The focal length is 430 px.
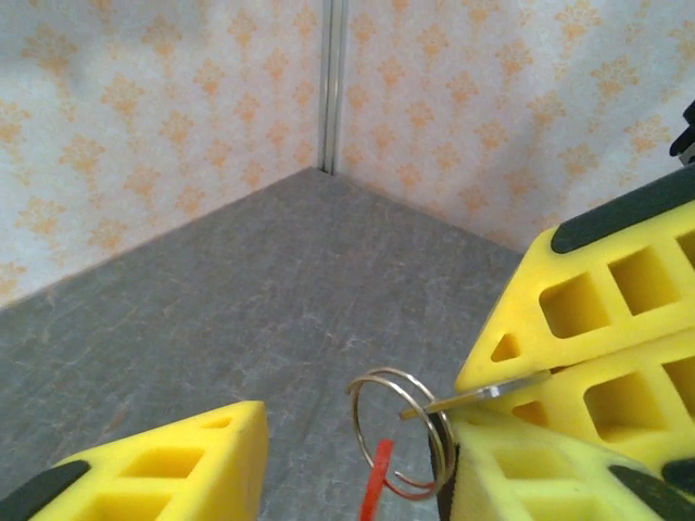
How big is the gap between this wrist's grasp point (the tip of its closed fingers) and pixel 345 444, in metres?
0.367

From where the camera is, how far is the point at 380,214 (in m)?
0.797

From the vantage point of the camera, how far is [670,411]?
6.9 centimetres

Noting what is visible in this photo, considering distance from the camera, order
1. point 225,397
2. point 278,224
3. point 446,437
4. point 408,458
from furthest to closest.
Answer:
point 278,224, point 225,397, point 408,458, point 446,437

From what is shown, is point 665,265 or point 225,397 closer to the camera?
point 665,265

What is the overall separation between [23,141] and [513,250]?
71.8cm

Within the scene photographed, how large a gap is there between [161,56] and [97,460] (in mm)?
643

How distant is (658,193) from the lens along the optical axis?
2.96 inches

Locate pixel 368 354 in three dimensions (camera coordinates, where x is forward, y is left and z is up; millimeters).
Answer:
(524, -32, -114)

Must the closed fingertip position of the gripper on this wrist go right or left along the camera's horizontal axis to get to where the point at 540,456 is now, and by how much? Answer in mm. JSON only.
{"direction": "right", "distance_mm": 32}

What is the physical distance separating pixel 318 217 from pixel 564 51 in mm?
455

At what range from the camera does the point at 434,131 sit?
0.787 m

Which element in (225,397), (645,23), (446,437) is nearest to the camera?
(446,437)

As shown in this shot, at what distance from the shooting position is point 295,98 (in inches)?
32.48

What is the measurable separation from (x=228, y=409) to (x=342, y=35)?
847mm

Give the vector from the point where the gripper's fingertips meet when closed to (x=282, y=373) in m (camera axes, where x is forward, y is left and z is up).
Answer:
(0.399, 0.070, -0.095)

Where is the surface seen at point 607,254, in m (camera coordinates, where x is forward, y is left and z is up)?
(0.078, -0.049, 0.001)

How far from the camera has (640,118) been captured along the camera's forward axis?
591 mm

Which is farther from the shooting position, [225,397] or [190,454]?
[225,397]

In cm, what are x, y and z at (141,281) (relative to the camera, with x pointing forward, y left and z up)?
(60.2, 28.4, -2.8)

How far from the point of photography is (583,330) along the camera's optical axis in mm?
84

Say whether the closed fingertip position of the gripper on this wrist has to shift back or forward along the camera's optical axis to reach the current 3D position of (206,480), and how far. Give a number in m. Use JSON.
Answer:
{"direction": "back", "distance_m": 0.030}

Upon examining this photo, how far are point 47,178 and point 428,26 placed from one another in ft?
2.022

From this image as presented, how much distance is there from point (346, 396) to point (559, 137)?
516 millimetres

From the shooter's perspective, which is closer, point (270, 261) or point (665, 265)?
point (665, 265)

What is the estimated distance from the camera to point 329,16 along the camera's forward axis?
0.783 metres

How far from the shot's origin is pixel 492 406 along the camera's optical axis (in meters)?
0.085
